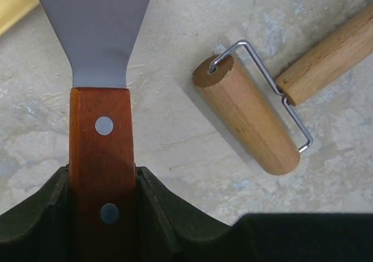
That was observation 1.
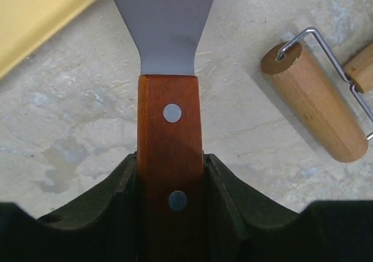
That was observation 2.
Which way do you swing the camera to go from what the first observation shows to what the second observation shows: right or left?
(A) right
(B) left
B
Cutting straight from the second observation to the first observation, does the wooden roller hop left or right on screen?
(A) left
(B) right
A
